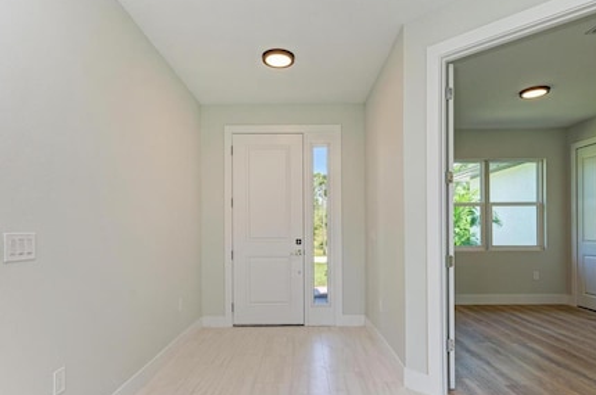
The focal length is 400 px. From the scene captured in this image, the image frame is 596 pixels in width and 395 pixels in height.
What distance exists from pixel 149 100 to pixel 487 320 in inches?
169

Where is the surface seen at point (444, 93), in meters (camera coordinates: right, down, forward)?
(0.94, -0.65, 2.59)

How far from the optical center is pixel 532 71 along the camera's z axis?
3.76 meters

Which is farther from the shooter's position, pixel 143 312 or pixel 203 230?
pixel 203 230

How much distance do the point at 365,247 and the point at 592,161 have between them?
11.2 feet

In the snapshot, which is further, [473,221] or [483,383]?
[473,221]

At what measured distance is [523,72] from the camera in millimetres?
3783

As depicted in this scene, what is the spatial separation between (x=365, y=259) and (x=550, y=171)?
11.1 feet

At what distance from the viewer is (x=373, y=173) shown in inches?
153

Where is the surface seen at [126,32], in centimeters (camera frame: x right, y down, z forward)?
(-108, -103, 261)

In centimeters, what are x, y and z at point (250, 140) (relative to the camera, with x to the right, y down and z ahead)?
(-53, -61, 446)

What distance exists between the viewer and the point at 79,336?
1.93 m

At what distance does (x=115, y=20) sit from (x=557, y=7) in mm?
2433

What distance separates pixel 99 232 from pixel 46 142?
599mm

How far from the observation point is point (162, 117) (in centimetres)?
327

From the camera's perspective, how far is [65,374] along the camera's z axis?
179 cm

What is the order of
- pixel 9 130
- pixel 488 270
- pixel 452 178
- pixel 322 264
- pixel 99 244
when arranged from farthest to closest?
pixel 488 270, pixel 322 264, pixel 452 178, pixel 99 244, pixel 9 130

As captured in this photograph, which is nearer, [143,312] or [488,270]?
[143,312]

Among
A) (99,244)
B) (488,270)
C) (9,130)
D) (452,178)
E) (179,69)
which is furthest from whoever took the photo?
(488,270)

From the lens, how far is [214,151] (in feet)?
14.6

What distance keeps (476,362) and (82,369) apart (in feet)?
9.24

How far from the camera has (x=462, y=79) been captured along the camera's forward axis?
12.9 feet

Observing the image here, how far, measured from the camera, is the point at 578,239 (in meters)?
5.45
